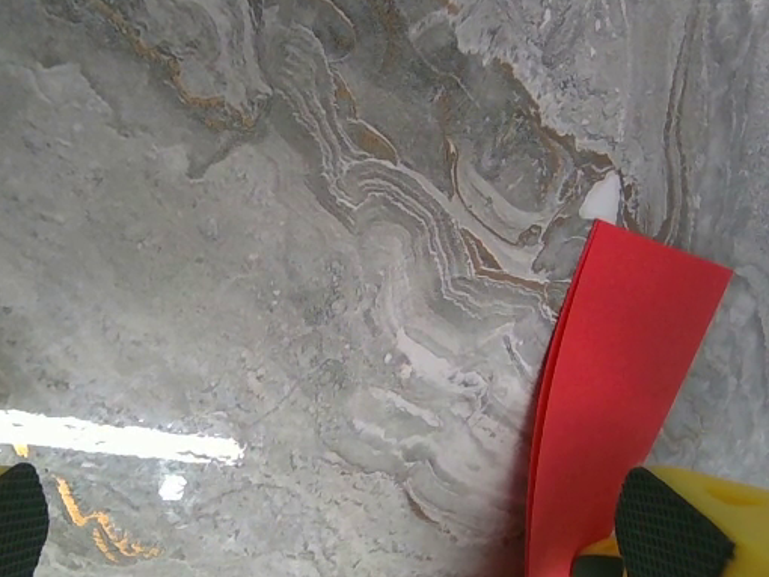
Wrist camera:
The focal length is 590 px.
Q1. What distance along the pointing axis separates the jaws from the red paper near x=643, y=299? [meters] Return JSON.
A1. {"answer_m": 0.124}

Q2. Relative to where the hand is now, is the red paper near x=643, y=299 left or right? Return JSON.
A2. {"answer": "right"}

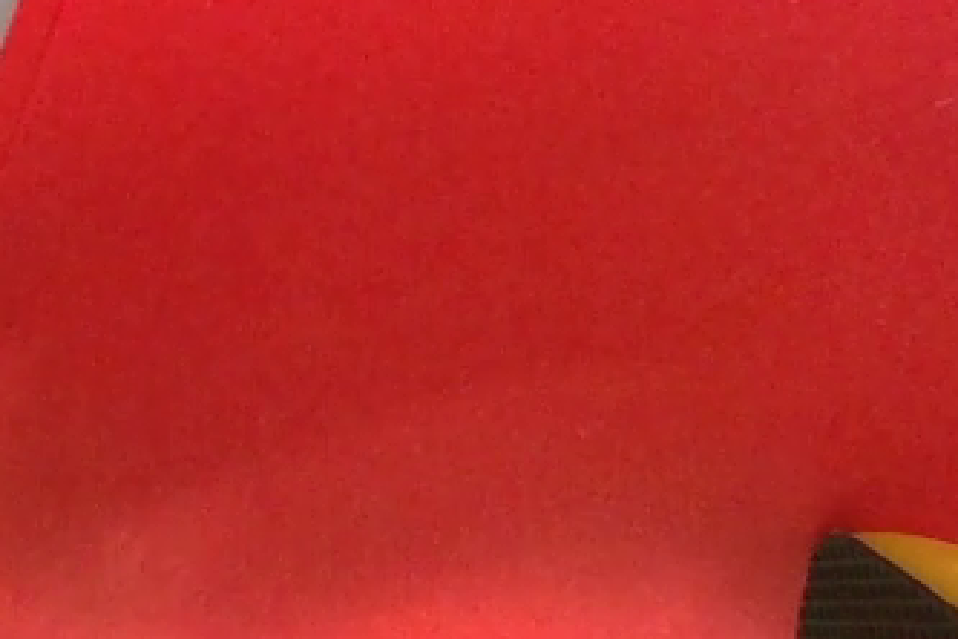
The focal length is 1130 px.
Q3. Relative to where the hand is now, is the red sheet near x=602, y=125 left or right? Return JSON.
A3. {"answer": "right"}

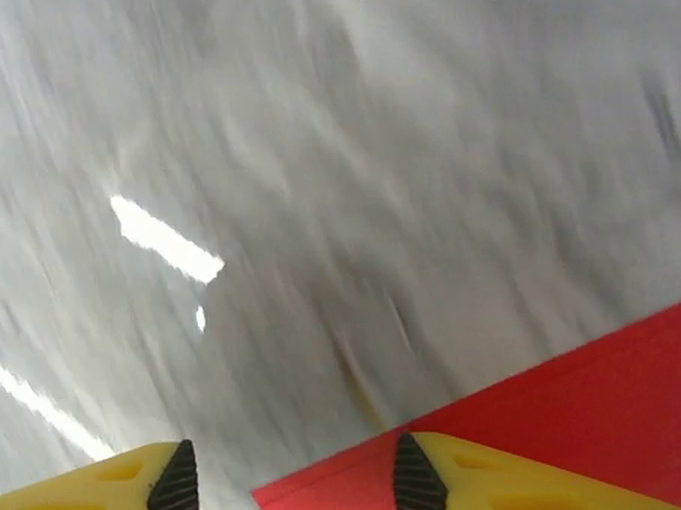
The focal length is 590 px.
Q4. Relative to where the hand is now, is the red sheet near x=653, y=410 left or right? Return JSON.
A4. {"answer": "right"}

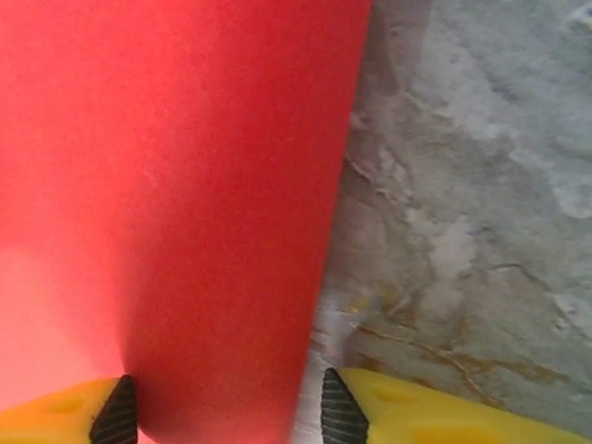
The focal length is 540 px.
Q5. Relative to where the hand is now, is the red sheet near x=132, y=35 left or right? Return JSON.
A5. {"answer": "left"}

